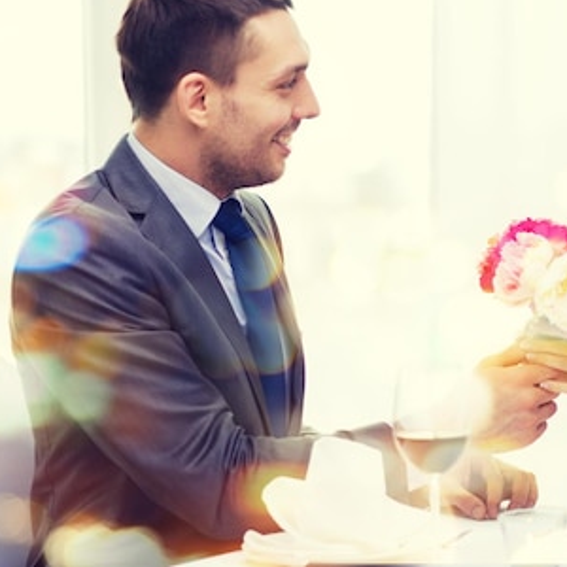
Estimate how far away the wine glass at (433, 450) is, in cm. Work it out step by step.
Edges: (436, 371), (431, 512)
True span ≈ 12.0 cm
Apparent span = √((436 − 431)² + (512 − 371)²) = 141 px
Focal length ≈ 2580 px
Depth = focal length × true span ÷ apparent span = 2580 × 12.0 ÷ 141 = 219.6 cm
